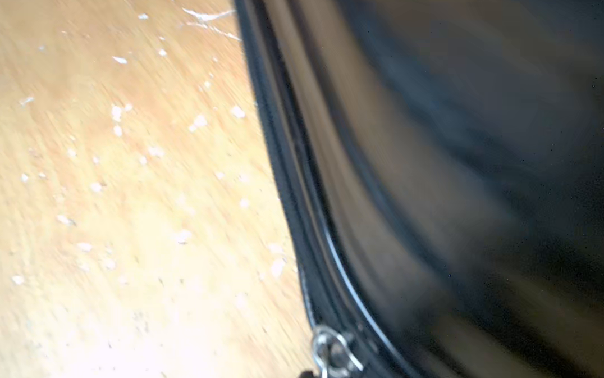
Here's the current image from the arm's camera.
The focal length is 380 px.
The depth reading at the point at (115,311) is 19.8 cm.
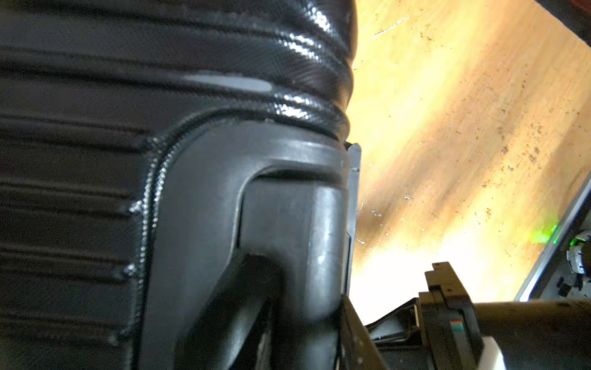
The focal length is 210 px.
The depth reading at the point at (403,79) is 29.9 cm.
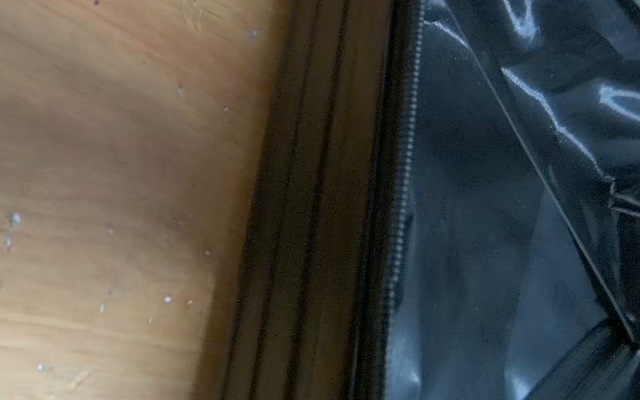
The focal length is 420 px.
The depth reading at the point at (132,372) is 15.9 cm.
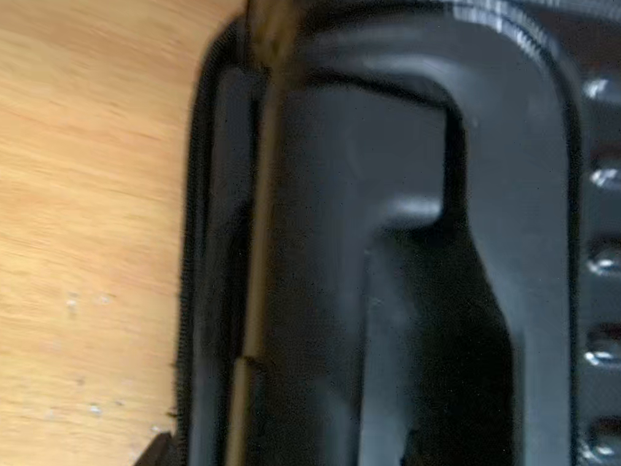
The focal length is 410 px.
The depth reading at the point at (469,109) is 9.2 cm.
